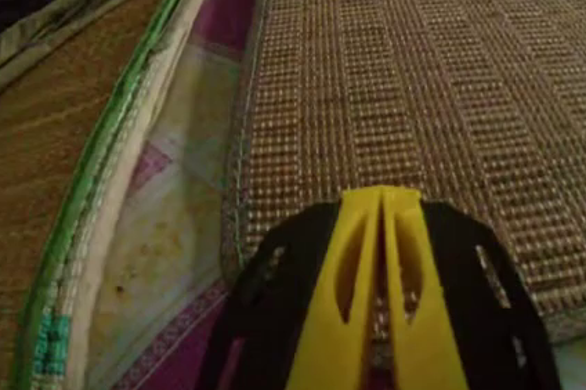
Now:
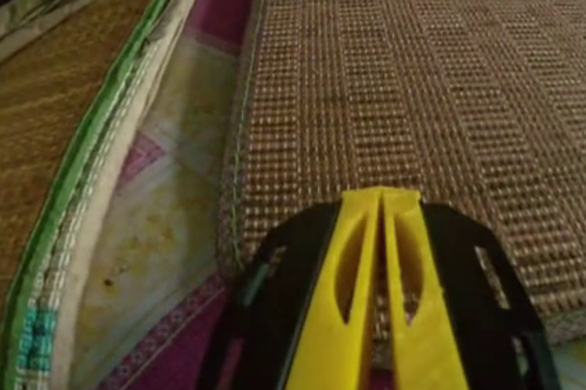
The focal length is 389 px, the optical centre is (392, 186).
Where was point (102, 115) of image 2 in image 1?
[111, 127]
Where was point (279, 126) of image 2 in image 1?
[281, 129]
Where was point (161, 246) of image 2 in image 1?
[168, 253]
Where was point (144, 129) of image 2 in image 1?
[152, 139]
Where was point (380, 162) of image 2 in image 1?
[381, 161]
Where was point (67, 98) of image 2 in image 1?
[77, 112]
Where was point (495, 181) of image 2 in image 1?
[497, 176]
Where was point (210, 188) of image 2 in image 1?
[215, 194]
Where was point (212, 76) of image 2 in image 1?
[216, 83]
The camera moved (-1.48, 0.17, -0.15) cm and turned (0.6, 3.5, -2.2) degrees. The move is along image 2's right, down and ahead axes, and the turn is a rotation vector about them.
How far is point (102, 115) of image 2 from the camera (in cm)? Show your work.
In image 1: (111, 127)
Lens distortion: too large to triangulate
Depth ≈ 25.5 cm
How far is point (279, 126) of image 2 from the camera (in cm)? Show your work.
In image 1: (281, 129)
Lens distortion: small
Corrected for the turn = (281, 129) rotated by (-0.6, -3.5, 2.2) degrees = (257, 127)
Shift in x = 257 − 279 = -22 px
Pixels from centre = 257 − 392 = -135 px
Depth = (focal length × move right − pixels from centre × move ahead) / shift = (389 × (-1.48) − (-135) × (-0.15)) / (-22) = (-575.72 − 20.25) / (-22) = -595.97 / (-22) = 27.1 cm
